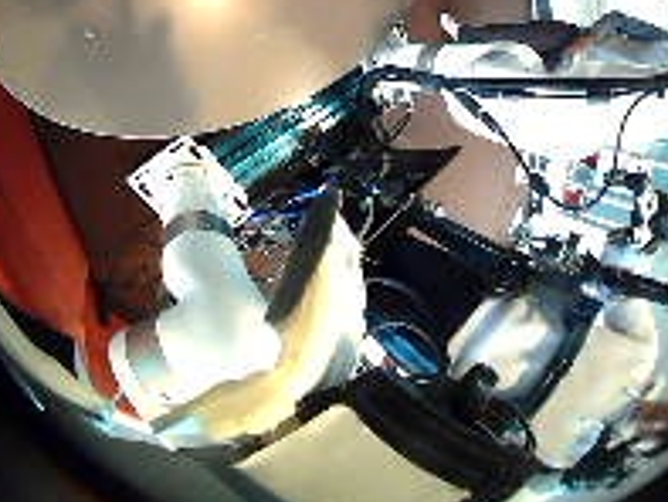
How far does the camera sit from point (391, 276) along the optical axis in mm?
789

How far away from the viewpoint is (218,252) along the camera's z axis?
275 mm

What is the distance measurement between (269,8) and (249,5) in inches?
1.11

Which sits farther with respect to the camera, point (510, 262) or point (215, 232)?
point (510, 262)

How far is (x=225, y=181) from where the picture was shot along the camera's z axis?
420mm

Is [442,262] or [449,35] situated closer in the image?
[442,262]

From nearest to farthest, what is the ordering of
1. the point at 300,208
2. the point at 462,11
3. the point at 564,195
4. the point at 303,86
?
the point at 303,86
the point at 300,208
the point at 462,11
the point at 564,195

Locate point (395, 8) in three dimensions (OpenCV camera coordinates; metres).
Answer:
(0.092, -0.386, 0.283)

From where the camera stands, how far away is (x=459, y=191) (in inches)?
89.62

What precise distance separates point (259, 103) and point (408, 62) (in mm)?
263

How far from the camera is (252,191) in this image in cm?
46.5

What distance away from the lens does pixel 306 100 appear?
15.62 inches

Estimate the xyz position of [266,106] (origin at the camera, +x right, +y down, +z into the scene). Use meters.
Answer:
(-0.101, -0.182, 0.315)

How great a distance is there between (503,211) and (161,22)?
4.169m

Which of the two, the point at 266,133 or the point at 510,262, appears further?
the point at 510,262

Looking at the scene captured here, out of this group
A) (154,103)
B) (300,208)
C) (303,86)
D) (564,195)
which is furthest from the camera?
(564,195)

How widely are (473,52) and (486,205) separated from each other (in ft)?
10.047

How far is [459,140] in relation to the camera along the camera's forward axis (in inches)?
73.75

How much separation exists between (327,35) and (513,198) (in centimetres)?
420.7

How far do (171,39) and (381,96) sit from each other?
413 millimetres

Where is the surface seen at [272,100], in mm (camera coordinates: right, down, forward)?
(-92, -192, 313)

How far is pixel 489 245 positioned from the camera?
66.4 centimetres

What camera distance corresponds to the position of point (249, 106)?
0.999ft
